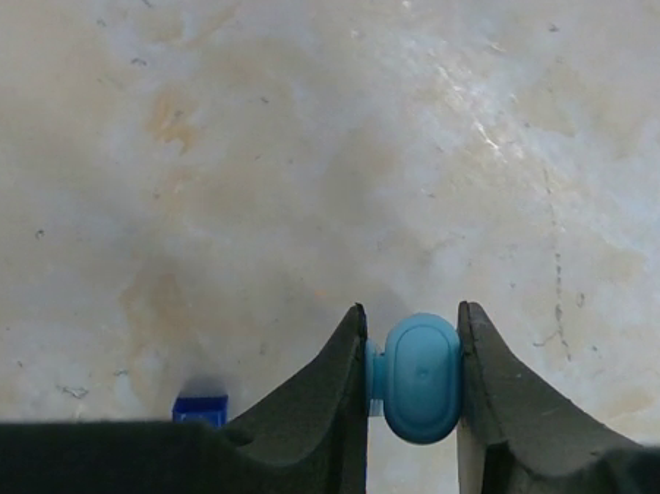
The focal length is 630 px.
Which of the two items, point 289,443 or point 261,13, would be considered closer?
point 289,443

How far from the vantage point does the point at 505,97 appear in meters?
0.17

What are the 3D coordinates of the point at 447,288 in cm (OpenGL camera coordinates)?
(3.3, -1.2, -17.5)

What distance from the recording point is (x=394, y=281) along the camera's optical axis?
0.567ft

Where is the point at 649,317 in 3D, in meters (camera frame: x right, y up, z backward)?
(0.097, -0.022, -0.182)

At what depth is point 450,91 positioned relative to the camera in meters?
0.17

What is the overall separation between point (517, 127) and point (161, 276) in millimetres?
102

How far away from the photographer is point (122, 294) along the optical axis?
167mm

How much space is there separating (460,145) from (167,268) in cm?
8.3

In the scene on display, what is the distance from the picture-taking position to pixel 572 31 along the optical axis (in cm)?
16.8

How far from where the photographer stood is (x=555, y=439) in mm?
71

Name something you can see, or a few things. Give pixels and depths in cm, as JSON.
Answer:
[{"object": "light blue pen cap", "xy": [420, 376], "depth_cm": 11.1}]

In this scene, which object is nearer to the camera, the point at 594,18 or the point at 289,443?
the point at 289,443

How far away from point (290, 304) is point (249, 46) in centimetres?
6.7

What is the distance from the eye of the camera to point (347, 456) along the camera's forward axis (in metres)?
0.10

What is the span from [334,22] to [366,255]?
61 millimetres

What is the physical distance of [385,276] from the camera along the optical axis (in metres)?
0.17
